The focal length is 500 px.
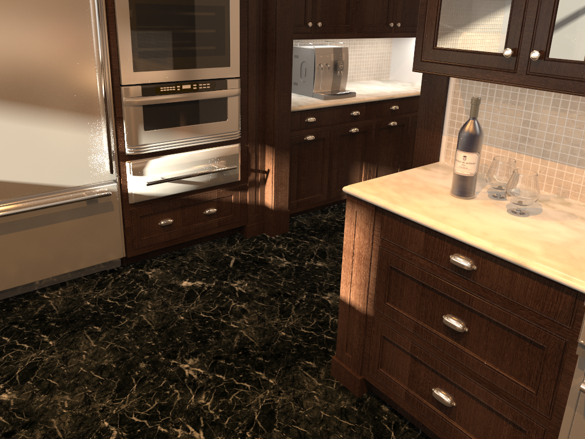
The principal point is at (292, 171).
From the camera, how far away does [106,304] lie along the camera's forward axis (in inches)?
108

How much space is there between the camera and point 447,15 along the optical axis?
1.87m

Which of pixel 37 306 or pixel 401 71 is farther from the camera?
pixel 401 71

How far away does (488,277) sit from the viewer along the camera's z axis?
1568 millimetres

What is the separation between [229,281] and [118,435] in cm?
118

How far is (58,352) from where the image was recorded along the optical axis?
2360mm

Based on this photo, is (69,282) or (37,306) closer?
(37,306)

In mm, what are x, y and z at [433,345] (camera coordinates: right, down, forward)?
(502, 617, 1792)

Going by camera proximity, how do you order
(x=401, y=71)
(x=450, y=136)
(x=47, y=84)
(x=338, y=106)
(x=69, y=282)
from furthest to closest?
1. (x=401, y=71)
2. (x=338, y=106)
3. (x=69, y=282)
4. (x=47, y=84)
5. (x=450, y=136)

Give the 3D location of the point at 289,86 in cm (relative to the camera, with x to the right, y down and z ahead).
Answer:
(-2, -57, 335)

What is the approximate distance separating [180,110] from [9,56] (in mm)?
923

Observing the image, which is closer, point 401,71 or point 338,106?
point 338,106

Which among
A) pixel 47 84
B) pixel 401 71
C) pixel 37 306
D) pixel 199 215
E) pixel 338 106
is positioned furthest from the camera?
pixel 401 71

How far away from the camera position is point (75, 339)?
8.07ft

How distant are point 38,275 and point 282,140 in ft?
5.50

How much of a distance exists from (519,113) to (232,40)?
1.76m

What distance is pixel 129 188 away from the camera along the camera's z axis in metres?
2.94

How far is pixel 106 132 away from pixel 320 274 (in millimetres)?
1504

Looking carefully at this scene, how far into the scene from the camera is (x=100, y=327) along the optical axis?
255 cm

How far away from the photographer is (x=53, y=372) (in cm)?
224

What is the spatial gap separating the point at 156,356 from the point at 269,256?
3.72 ft

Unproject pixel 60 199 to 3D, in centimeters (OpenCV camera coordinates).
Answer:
(-125, 15, 271)

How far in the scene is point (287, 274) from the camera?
312 cm
